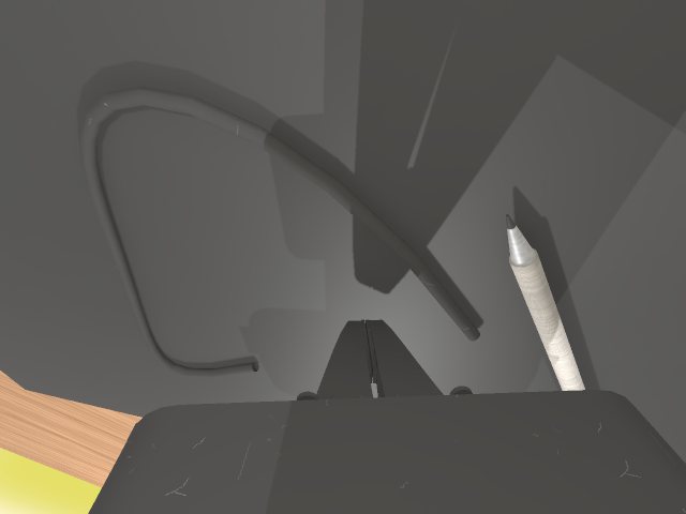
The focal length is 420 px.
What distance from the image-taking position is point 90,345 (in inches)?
9.61

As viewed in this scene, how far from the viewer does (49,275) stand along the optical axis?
0.195 metres

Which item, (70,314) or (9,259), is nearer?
(9,259)

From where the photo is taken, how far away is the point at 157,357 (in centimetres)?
22.3

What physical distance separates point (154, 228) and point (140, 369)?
14.0 centimetres

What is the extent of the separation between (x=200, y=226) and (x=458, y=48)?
0.323ft

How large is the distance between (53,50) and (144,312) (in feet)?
0.402

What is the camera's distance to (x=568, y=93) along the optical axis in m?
0.087

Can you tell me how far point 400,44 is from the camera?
8.7 centimetres

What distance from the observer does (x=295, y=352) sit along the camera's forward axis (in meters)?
0.193

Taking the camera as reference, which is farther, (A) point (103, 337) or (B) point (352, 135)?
(A) point (103, 337)

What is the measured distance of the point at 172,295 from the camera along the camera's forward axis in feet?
0.596

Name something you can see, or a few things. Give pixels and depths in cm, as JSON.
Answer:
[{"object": "pen", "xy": [542, 307], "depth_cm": 12.3}]

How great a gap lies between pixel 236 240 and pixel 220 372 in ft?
0.337

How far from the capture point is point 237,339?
197 millimetres

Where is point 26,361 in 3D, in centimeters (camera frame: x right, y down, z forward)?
(-22.1, 7.3, 29.3)

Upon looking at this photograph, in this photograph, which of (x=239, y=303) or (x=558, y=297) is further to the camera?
(x=239, y=303)

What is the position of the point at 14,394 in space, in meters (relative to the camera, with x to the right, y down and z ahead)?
(-0.288, 0.121, 0.368)
